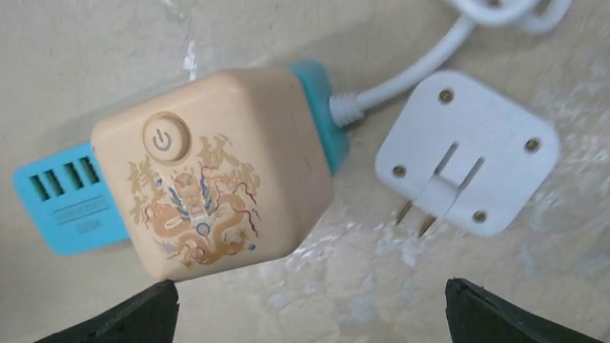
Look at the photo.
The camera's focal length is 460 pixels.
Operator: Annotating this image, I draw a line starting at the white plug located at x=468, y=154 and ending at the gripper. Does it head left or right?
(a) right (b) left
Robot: b
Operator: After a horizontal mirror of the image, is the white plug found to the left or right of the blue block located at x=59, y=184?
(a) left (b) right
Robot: a
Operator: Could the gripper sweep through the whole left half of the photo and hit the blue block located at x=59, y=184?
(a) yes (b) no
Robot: a
